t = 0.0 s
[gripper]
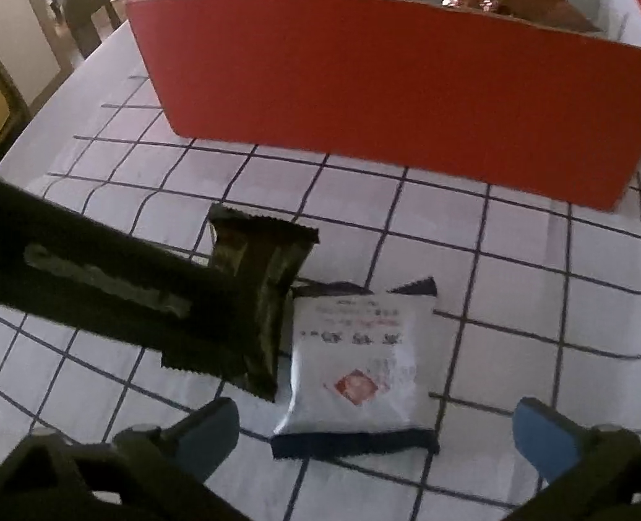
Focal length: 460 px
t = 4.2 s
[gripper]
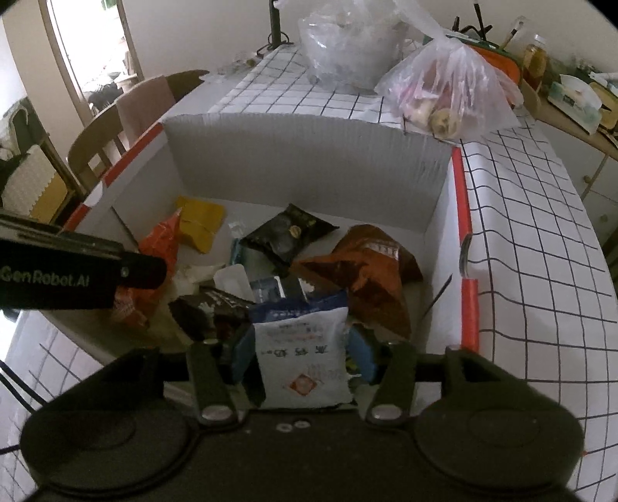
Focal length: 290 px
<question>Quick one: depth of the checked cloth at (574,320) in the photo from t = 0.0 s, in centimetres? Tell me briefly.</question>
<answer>Maybe 18.7 centimetres.</answer>
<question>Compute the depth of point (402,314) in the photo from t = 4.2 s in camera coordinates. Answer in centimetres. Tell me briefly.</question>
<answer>The depth is 17.2 centimetres.</answer>
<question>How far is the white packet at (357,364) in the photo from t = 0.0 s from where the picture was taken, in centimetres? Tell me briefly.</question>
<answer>That's 17.3 centimetres.</answer>
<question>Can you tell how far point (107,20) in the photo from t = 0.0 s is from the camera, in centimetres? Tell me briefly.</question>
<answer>Close to 66.0 centimetres.</answer>
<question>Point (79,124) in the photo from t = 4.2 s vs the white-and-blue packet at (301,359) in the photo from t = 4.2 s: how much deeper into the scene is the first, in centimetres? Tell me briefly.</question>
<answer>Depth difference is 118.9 centimetres.</answer>
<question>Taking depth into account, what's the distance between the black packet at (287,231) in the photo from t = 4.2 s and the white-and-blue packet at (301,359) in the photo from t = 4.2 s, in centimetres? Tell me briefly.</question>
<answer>Estimated: 11.2 centimetres.</answer>
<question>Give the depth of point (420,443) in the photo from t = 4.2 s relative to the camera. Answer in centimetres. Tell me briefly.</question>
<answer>Point (420,443) in the photo from t = 4.2 s sits about 4.4 centimetres away.</answer>
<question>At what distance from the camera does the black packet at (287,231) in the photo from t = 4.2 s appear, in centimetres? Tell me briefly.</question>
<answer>It's about 23.8 centimetres away.</answer>
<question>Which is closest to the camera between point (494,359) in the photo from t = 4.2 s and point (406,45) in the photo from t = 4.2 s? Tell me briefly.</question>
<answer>point (494,359) in the photo from t = 4.2 s</answer>
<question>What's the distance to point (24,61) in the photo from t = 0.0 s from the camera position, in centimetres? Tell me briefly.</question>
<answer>Approximately 158.3 centimetres.</answer>
